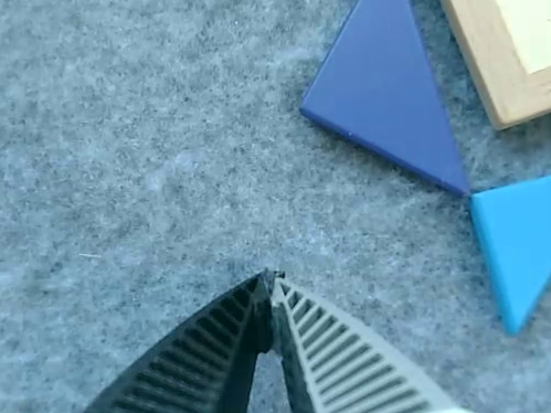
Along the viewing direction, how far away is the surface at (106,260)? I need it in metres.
About 0.14 m.

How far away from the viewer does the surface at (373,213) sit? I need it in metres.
About 0.13 m.

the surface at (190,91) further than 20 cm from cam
No.

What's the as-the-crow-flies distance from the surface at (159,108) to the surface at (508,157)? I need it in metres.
About 0.09 m.

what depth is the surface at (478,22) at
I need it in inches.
About 5 in.

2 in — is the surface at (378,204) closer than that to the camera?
No.

